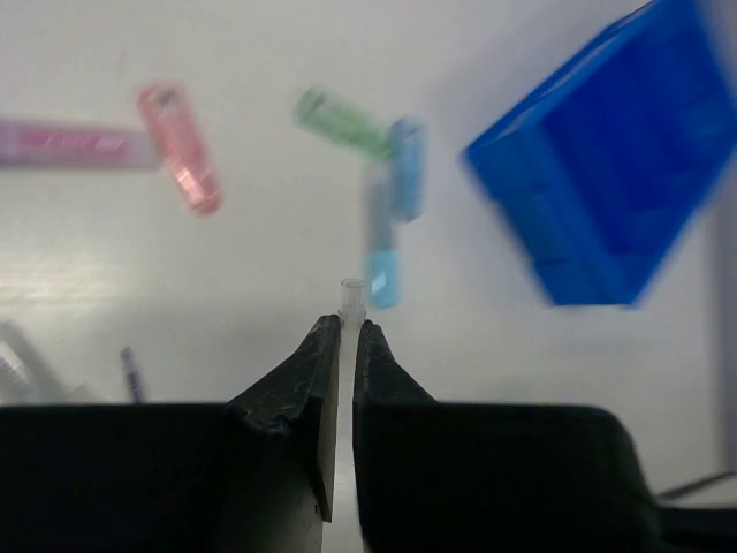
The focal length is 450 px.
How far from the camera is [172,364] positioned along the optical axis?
289mm

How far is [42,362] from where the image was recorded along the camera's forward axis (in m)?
0.255

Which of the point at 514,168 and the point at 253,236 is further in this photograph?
the point at 514,168

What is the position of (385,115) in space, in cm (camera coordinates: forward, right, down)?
(37.5, 1.4, -13.7)

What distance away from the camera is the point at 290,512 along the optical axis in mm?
65

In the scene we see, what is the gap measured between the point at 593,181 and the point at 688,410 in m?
0.327

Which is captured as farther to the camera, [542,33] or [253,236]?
[542,33]

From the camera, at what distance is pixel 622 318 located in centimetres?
50.9

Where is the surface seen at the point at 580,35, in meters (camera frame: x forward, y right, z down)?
(0.505, 0.240, -0.277)

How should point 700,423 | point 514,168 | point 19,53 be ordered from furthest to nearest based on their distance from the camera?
point 700,423
point 514,168
point 19,53

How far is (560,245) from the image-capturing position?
0.406 metres

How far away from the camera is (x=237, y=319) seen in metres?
0.310

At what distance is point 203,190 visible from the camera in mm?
297

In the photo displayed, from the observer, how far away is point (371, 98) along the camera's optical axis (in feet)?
1.215

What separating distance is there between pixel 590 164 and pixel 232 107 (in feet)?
1.205

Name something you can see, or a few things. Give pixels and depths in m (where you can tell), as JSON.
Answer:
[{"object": "lilac pen", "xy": [69, 141], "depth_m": 0.256}, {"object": "pink marker", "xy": [180, 149], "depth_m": 0.289}, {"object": "slim whitish pen", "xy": [354, 295]}, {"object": "green marker", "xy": [340, 121], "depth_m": 0.347}]

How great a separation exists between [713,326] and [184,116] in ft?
2.238

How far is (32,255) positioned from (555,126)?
451 millimetres
